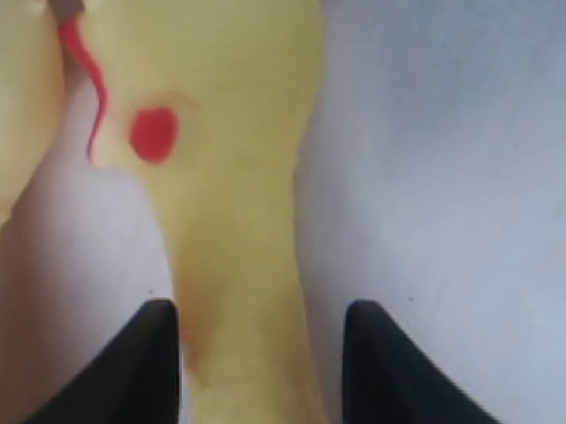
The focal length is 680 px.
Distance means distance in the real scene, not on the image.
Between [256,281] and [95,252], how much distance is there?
0.184ft

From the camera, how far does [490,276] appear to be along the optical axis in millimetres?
159

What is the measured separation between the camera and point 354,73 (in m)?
0.158

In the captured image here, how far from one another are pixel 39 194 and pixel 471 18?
0.365ft

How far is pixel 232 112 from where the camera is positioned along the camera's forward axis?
0.125 m

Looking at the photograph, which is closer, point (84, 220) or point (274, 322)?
point (274, 322)

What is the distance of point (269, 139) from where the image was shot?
0.128m

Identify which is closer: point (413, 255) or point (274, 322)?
point (274, 322)

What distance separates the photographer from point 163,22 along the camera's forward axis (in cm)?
12.5

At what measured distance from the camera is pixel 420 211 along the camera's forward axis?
159 millimetres

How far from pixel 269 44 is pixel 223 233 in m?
0.036

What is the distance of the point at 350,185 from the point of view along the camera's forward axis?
16.0cm

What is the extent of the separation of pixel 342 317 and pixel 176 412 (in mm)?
56

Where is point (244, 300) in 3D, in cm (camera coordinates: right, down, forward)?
(-0.7, 1.6, 12.7)

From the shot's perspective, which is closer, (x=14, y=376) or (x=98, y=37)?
(x=98, y=37)

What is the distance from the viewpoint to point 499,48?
155 millimetres

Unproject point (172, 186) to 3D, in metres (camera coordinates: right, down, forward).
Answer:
(-0.021, -0.005, 0.129)

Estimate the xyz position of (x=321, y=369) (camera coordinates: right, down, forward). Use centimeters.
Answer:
(0.9, 3.7, 16.4)

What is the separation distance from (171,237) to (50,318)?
0.055 m

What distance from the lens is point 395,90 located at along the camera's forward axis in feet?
0.517
